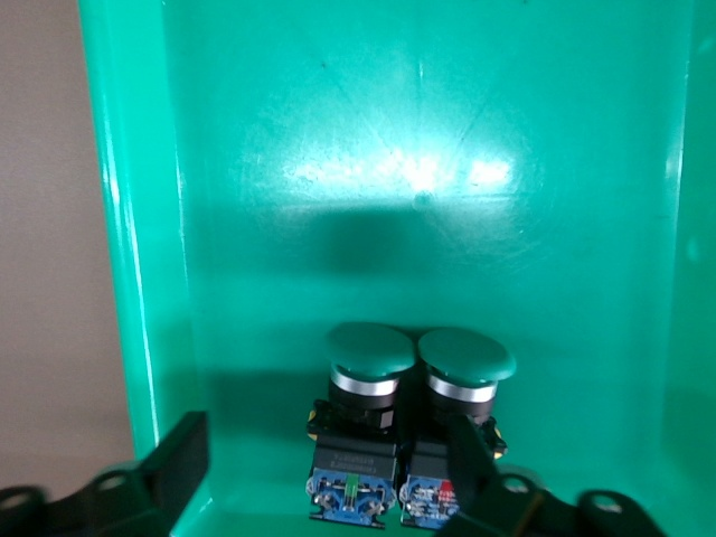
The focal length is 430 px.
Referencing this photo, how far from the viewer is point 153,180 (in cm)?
18.0

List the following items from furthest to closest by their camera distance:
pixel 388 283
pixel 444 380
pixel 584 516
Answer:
pixel 388 283 > pixel 444 380 > pixel 584 516

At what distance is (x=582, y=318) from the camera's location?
0.188m

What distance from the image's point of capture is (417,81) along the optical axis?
177mm

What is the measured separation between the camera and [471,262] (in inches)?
7.36

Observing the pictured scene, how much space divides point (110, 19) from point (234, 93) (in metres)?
0.051

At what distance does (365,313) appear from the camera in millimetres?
193

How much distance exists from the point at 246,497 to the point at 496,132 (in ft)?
0.663

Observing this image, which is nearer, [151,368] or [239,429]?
[151,368]

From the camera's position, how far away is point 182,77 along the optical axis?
0.181 m

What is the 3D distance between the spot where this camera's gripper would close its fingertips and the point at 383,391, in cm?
2.4

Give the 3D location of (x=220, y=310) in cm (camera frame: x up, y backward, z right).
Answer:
(-1.8, -19.5, -6.3)

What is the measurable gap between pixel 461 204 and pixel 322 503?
137mm

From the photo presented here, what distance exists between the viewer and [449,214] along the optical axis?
7.26 inches

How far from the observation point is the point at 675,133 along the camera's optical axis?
175 mm

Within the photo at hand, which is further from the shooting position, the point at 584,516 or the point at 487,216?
the point at 487,216

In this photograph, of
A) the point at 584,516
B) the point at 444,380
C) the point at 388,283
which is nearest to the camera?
the point at 584,516

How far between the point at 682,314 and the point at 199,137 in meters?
0.219

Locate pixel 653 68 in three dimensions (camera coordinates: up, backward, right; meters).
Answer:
(0.081, -0.171, 0.117)

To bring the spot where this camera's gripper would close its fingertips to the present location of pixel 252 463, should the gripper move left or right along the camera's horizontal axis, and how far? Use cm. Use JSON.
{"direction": "left", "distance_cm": 4.1}

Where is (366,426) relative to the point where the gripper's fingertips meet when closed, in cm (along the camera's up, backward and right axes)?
(-0.2, -0.8, 1.3)

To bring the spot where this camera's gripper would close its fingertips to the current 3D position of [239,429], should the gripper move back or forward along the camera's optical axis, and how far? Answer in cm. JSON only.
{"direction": "forward", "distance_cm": 3.9}

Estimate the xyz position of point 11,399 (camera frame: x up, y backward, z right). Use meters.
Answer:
(-0.064, -0.210, -0.171)

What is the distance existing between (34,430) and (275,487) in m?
0.123

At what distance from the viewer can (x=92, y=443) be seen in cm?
21.1

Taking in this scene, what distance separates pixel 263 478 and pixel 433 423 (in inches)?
3.59

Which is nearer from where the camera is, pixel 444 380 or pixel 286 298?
pixel 444 380
